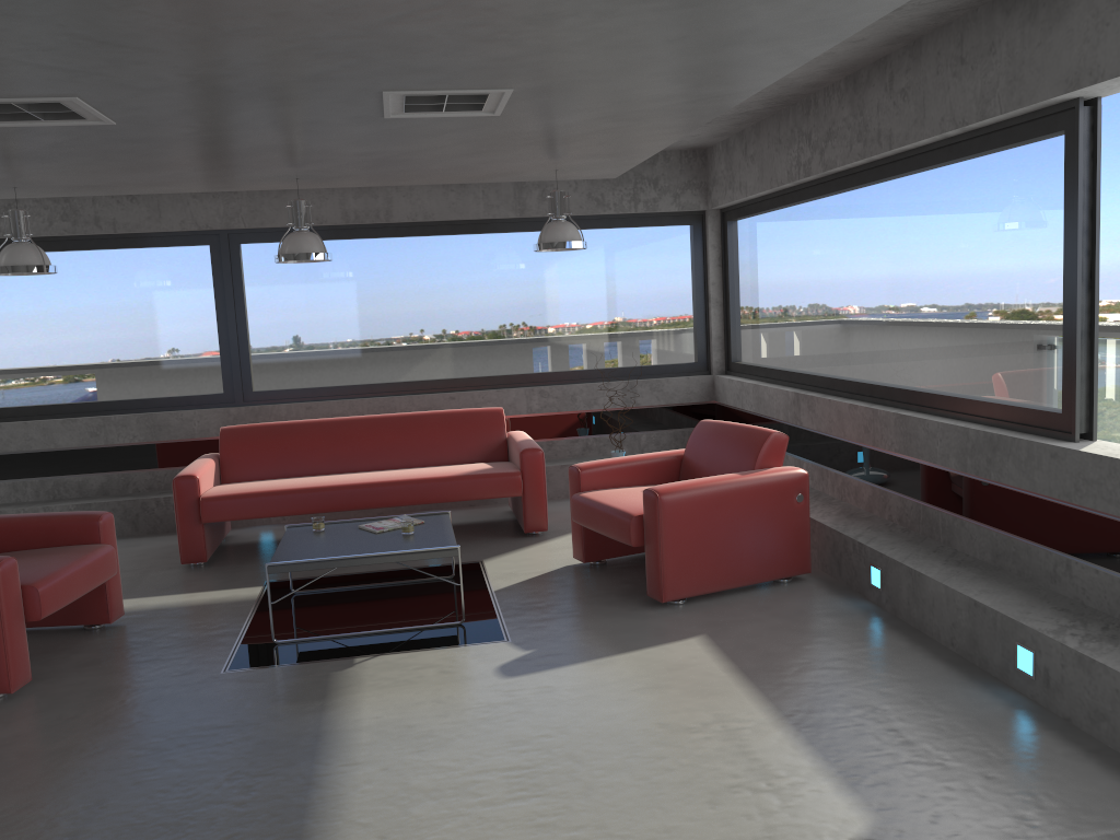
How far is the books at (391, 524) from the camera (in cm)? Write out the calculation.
Edge pixels: (358, 526), (423, 520)
True size ≈ 39.3 cm
Size in the image = √((423 - 358)² + (526 - 520)²) = 65 px
Focal length ≈ 970 px
Distance from the camera = focal length × true size / size in the image = 970 × 39.3 / 65 = 586.5 cm
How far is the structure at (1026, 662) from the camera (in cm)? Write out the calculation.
Edge pixels: (1017, 644), (1031, 676)
True size ≈ 14.6 cm
Size in the image = √((1031 - 1017)² + (676 - 644)²) = 35 px
Distance from the camera = focal length × true size / size in the image = 970 × 14.6 / 35 = 404.6 cm
